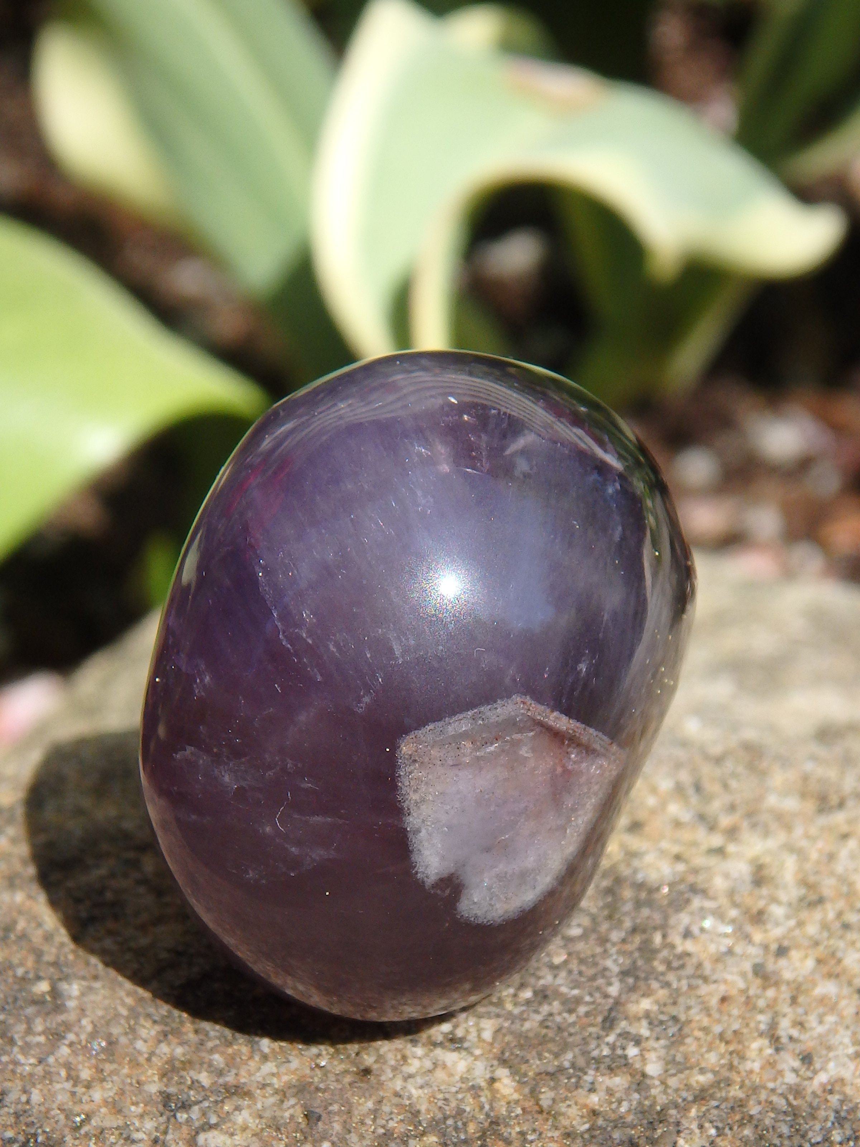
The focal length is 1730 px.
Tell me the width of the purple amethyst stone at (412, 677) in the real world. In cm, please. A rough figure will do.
3 cm

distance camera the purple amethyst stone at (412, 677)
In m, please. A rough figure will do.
0.11 m

